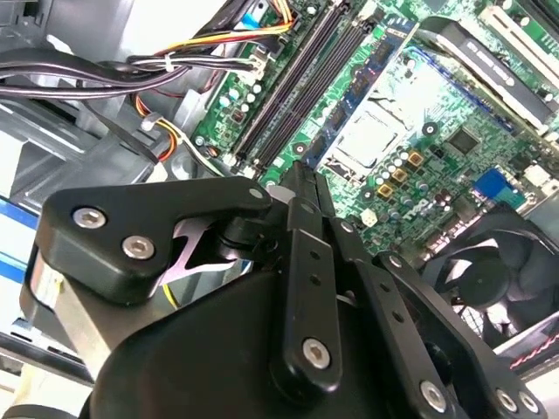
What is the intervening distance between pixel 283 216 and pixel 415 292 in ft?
0.17

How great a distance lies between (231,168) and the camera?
28.9 cm

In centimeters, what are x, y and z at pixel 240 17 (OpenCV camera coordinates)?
(-2.3, -11.3, 20.6)

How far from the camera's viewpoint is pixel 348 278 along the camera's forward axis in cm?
10.4

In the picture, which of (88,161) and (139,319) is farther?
(88,161)

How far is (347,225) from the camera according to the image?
0.13 m

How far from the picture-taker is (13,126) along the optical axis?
0.20 m

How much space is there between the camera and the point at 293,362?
6.1 cm

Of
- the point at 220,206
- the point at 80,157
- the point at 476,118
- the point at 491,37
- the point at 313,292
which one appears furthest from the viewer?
the point at 476,118

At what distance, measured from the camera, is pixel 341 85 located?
26.6 centimetres

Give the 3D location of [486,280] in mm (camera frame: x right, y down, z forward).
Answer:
(140, 50, 231)

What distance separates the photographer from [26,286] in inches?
3.26

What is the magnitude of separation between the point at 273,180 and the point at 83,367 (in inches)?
7.81

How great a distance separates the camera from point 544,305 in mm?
190

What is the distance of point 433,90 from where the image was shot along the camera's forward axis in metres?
0.26

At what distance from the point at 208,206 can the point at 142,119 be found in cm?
19.7

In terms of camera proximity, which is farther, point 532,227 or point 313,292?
point 532,227

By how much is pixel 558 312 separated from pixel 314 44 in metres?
0.22

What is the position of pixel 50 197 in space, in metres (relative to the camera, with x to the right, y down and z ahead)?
(-0.050, -0.002, 0.075)

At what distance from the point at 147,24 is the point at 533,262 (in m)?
0.32

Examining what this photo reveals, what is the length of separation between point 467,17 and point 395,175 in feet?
0.40

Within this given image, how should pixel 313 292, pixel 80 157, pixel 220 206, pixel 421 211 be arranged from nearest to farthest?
pixel 313 292 → pixel 220 206 → pixel 80 157 → pixel 421 211

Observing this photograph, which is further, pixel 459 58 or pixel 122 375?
pixel 459 58
